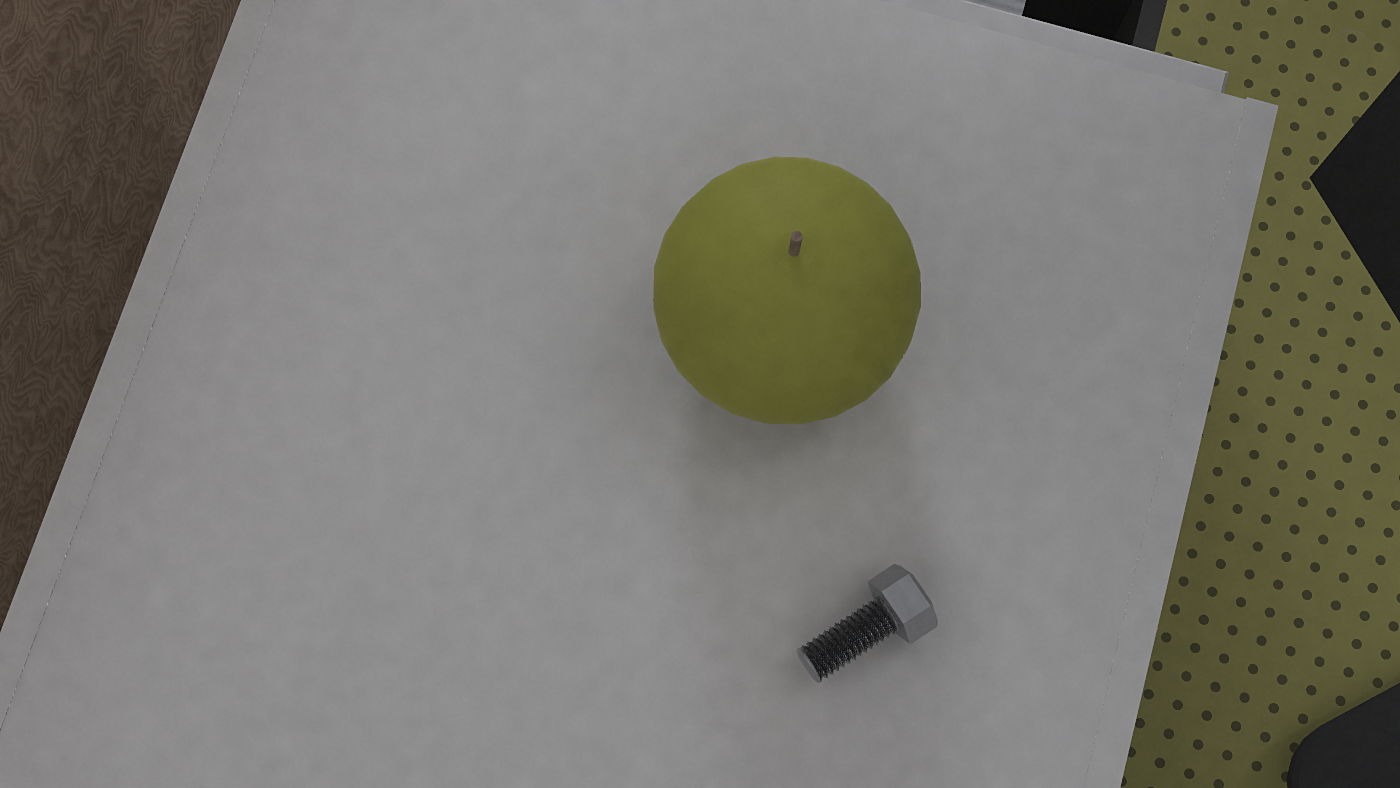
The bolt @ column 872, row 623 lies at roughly 482mm from the camera.
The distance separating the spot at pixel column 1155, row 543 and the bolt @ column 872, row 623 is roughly 75mm.
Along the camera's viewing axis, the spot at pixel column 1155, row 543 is 499mm out.
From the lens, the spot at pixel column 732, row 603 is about 494mm away.
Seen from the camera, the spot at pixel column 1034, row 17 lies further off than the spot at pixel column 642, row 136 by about 262mm.
